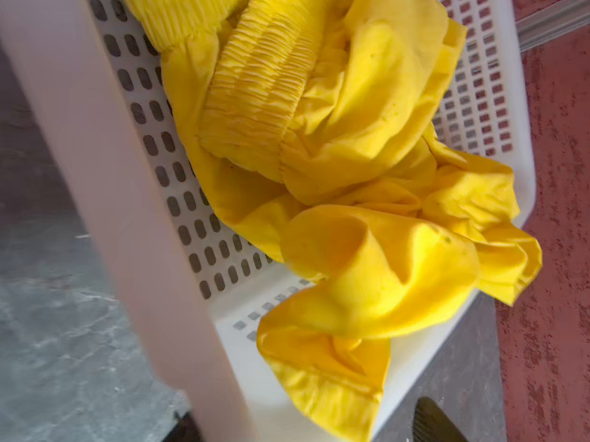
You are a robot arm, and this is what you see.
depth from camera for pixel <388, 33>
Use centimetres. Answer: 16.2
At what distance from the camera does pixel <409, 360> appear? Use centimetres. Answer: 15.1
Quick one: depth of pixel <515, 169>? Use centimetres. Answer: 27.1
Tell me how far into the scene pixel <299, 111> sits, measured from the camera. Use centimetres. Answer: 15.2
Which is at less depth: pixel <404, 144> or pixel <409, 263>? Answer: pixel <409, 263>
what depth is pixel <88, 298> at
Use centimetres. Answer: 16.0
